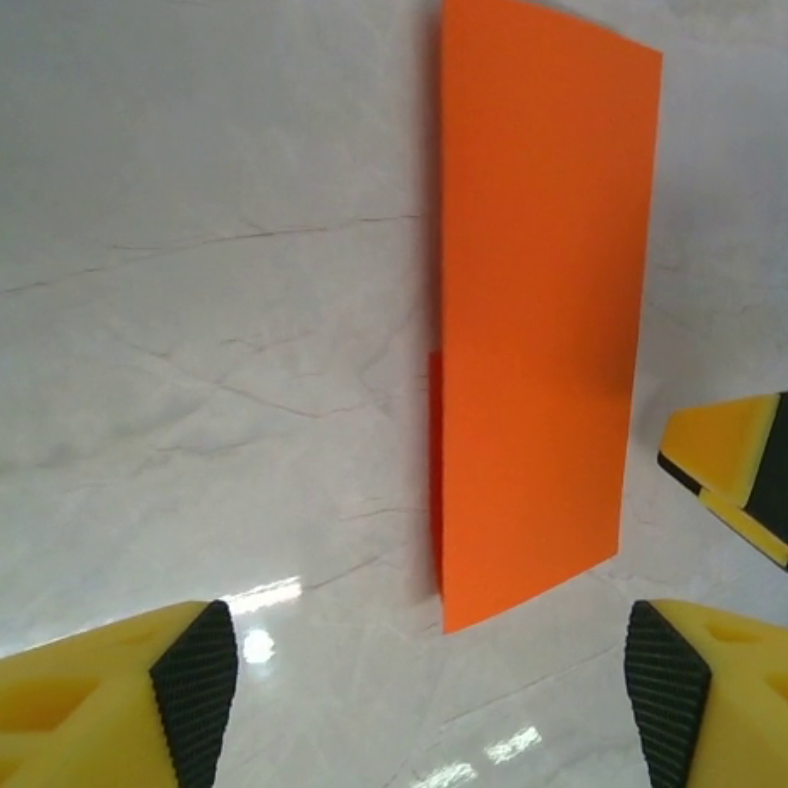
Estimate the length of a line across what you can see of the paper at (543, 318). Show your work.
True size ~ 19.9 cm
Opposite edges: (536, 595), (551, 10)
Size in pixels = sqrt((551 - 536)**2 + (595 - 10)**2) = 585 px
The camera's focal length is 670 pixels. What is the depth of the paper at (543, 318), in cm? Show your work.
Distance from the camera = focal length * true size / size in pixels = 670 * 19.9 / 585 = 22.8 cm
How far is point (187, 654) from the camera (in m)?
0.08
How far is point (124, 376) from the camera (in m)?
0.15
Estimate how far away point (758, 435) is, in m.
0.20
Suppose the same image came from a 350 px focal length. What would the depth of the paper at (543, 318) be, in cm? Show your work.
Distance from the camera = focal length * true size / size in pixels = 350 * 19.9 / 585 = 11.9 cm
